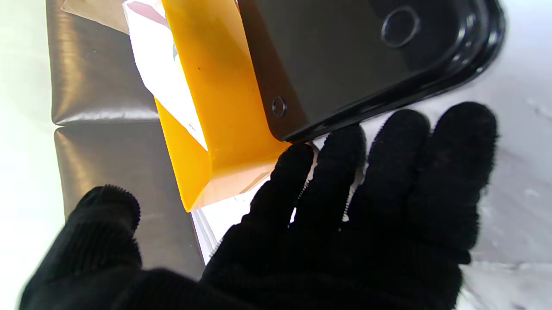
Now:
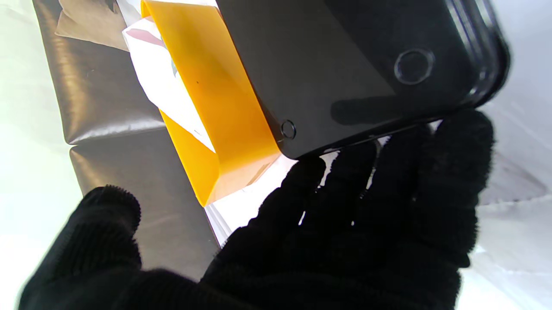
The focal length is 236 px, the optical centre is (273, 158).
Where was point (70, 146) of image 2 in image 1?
[56, 127]
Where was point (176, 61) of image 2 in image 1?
[178, 42]
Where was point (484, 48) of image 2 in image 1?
moved
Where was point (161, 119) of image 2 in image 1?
[156, 110]
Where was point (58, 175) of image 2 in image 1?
[38, 156]
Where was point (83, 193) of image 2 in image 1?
[62, 178]
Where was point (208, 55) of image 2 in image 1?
[215, 41]
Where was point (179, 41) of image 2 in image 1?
[184, 20]
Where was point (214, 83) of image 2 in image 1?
[218, 73]
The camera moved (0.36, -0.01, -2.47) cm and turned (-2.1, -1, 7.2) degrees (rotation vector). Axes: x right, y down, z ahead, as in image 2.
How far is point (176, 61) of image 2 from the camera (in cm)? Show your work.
Same point in image 1: (178, 42)
Lens distortion: small
With the camera's turn undone = (178, 42) rotated by (2.1, 1, -7.2) degrees = (167, 45)
Parallax in y = 45 - 61 = -16 px
Pixels from centre = 45 - 158 = -113 px
Depth = (focal length * move down - pixels from centre * move ahead) / parallax = (236 * (-0.01) - (-113) * (-2.47)) / (-16) = (-2.36 - 279.11) / (-16) = -281.47 / (-16) = 17.6 cm
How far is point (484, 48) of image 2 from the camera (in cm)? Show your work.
Same point in image 1: it moved, so can't triangulate
Depth by eye ~ 7.4 cm
